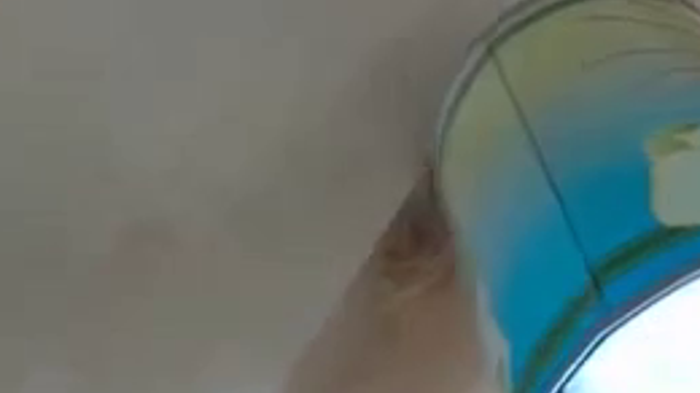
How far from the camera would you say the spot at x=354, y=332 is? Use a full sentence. In this image, the depth of the spot at x=354, y=332 is roughly 7.2 inches.
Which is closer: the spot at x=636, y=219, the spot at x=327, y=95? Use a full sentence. Depth-wise, of the spot at x=636, y=219 and the spot at x=327, y=95, the nearer is the spot at x=636, y=219.
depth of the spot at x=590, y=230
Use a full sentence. The spot at x=590, y=230 sits 4.4 inches from the camera.
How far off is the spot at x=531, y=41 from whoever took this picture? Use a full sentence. From where the picture was taken, the spot at x=531, y=41 is about 6.4 inches away.
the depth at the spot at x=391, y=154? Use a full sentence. The depth of the spot at x=391, y=154 is 7.3 inches.
